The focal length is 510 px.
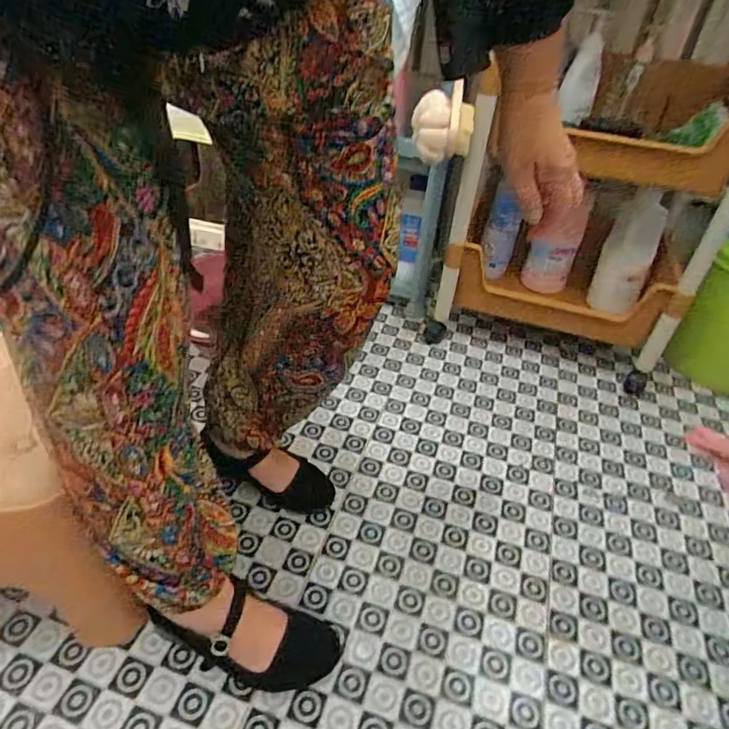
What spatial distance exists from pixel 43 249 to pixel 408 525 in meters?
0.578

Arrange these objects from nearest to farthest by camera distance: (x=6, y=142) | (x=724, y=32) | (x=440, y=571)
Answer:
(x=6, y=142)
(x=440, y=571)
(x=724, y=32)

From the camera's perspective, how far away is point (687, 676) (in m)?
0.614

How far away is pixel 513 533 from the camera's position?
28.80 inches

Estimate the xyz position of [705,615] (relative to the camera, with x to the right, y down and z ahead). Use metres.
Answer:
(0.450, 0.332, 0.677)

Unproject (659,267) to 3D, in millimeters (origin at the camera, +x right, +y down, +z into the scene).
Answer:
(553, -182, 961)

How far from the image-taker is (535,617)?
2.124ft

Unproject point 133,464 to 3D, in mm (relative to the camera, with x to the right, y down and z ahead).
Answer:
(-169, 73, 374)

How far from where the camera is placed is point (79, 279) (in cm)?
30.6

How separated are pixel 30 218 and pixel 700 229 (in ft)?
3.325

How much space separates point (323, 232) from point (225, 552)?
32.5 cm

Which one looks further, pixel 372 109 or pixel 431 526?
pixel 431 526

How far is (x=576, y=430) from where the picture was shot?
0.908 m

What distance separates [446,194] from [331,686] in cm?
85.0

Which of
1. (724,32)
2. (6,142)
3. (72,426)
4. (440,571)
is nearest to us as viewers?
(6,142)

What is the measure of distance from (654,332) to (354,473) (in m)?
0.619

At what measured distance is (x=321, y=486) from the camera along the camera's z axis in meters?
0.769

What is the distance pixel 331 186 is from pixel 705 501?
31.09 inches

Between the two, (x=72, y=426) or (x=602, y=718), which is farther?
(x=602, y=718)

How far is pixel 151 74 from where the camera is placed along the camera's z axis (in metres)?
0.335

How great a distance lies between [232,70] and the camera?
37.0 cm

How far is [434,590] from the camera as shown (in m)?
0.660
